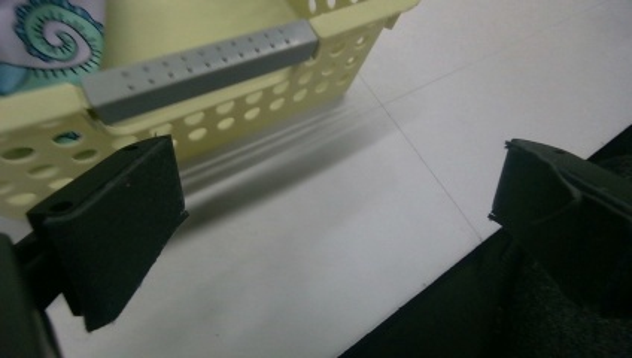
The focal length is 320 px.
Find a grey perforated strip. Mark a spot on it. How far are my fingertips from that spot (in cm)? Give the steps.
Where the fingertips would meet: pixel (330, 165), depth ≈ 10.8 cm
Grey perforated strip: pixel (201, 63), depth ≈ 10.3 cm
Ahead = object depth - fingertip depth = 10.3 - 10.8 = -0.5 cm
Right of the fingertips ≈ -4.1 cm
Down from the fingertips ≈ -3.3 cm
Distance = √(ahead² + right² + down²) = √((-0.5)² + (-4.1)² + (-3.3)²) = 5.3 cm
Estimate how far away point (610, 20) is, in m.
0.326
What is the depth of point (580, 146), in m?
0.247
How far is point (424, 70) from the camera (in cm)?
24.0
